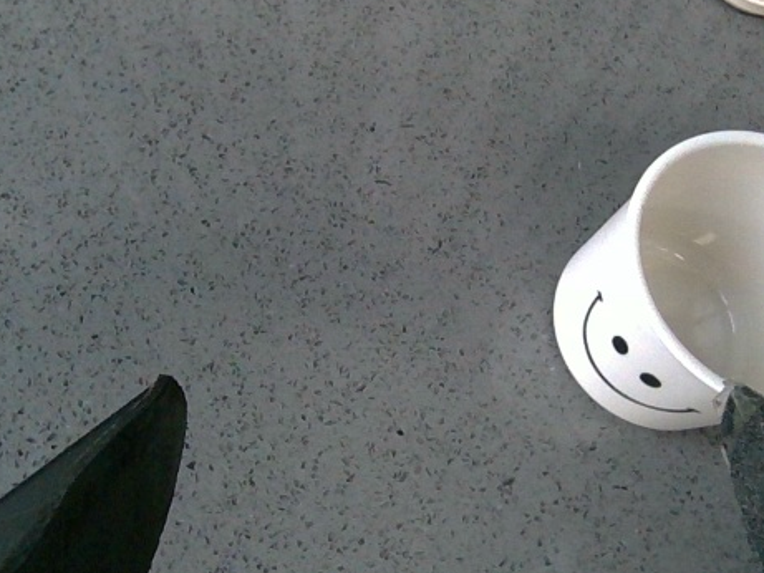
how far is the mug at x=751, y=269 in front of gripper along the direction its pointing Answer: Approx. 15.6 centimeters.
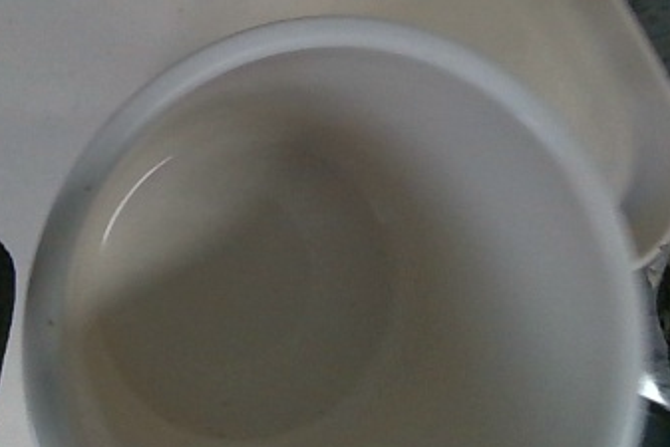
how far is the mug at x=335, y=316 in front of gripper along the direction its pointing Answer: Approx. 6.4 centimeters.
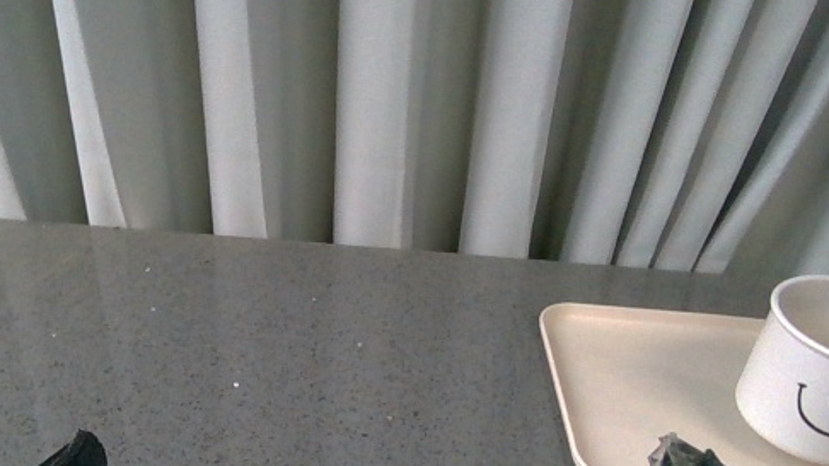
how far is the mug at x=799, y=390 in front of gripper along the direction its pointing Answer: Approx. 24.7 centimeters.
